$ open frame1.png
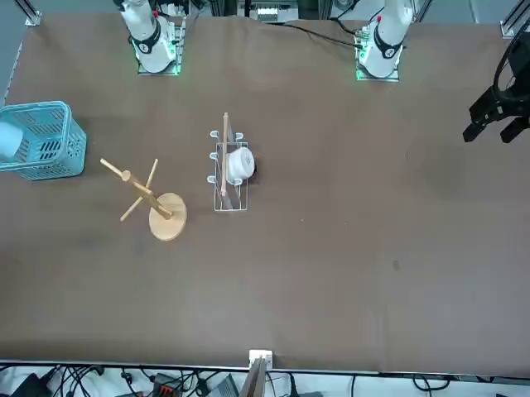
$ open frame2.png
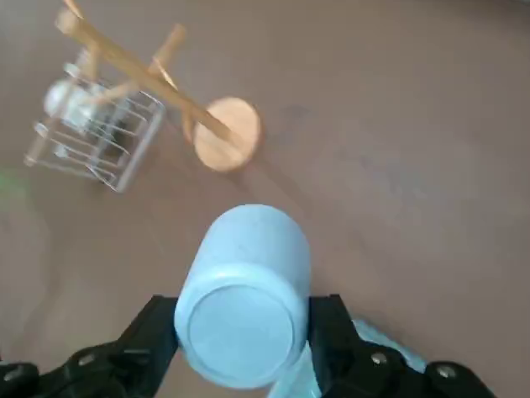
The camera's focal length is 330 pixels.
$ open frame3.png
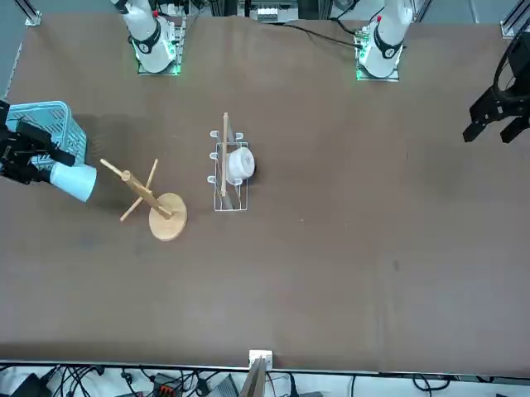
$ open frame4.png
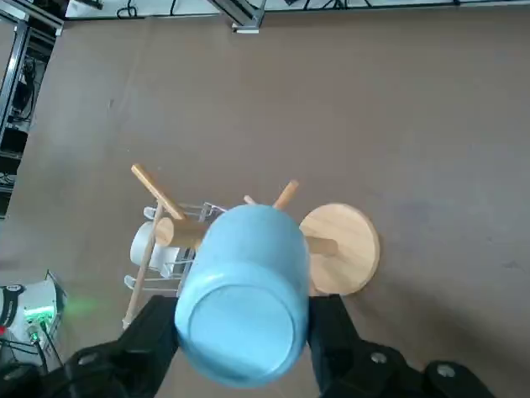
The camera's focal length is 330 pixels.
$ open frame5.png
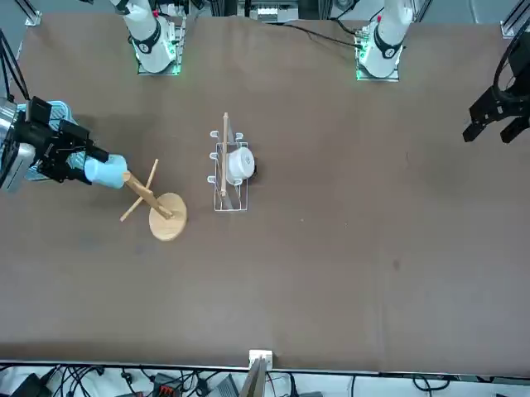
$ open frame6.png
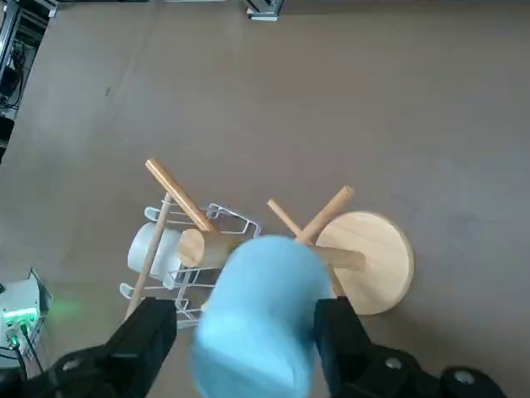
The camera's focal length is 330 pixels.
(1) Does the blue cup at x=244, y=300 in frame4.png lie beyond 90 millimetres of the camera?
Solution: Yes
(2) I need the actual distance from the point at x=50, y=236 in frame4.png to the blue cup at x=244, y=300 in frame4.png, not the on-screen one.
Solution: Looks like 1366 millimetres.
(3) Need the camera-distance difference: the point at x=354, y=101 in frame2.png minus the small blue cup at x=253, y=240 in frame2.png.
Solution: That's about 427 millimetres.
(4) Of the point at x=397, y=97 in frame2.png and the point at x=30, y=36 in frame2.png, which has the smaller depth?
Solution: The point at x=397, y=97 in frame2.png sits closer.
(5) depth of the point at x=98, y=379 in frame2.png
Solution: The depth is 87 millimetres.
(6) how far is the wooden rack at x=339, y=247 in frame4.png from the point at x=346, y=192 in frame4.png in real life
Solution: About 92 millimetres.
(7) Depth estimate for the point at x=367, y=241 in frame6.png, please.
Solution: About 472 millimetres.
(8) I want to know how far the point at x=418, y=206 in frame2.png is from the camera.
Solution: 487 millimetres, roughly.
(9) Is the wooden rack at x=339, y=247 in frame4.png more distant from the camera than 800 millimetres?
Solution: No
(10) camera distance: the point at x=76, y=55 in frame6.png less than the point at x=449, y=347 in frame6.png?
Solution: No
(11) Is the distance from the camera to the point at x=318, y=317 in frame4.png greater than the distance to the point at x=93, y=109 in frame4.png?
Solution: No
